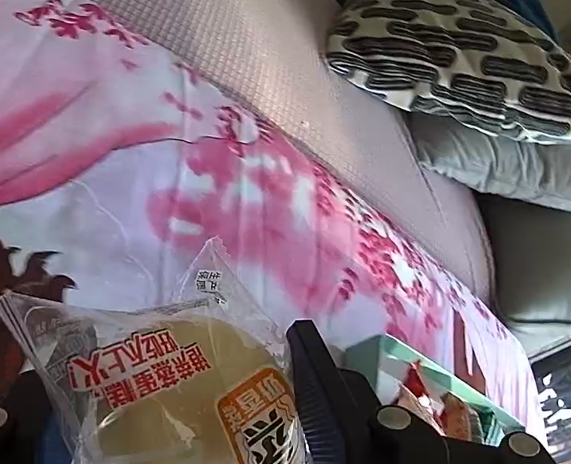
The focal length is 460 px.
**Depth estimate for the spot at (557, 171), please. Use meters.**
0.610 meters

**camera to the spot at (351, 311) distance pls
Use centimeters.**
32.7 centimeters

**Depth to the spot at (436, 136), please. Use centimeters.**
56.9 centimeters

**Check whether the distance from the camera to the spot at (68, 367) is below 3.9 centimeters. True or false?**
False

